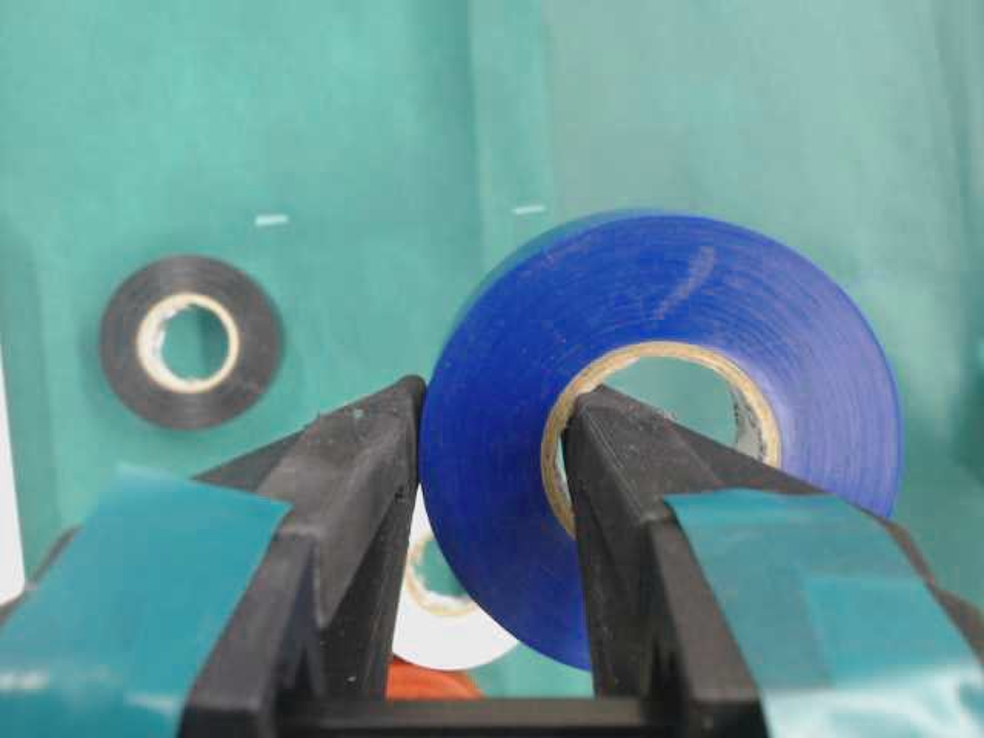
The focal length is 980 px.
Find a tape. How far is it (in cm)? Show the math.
Location: (172, 285)
Opposite edges: (109, 381), (267, 302)
Size in pixels = √((267 - 109)² + (381 - 302)²) = 177 px
Physical size ≈ 7.1 cm
Distance from the camera = focal length × physical size / size in pixels = 980 × 7.1 / 177 = 39.3 cm
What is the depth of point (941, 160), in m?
0.444
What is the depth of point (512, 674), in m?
0.410
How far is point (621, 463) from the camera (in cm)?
10.5
